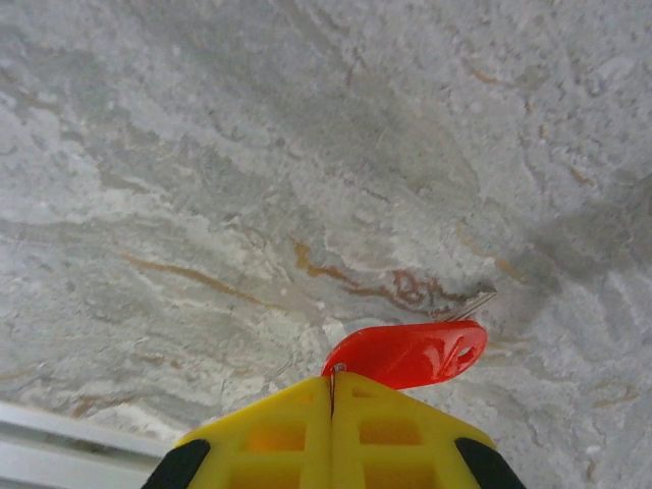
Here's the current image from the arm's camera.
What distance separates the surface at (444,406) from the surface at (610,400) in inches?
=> 2.3
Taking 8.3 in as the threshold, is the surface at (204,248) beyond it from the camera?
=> No.
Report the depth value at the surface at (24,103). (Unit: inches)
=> 3.0
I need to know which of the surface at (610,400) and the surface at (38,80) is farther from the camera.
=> surface at (610,400)
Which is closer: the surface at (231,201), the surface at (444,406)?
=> surface at (231,201)
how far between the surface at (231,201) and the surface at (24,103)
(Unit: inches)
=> 1.7
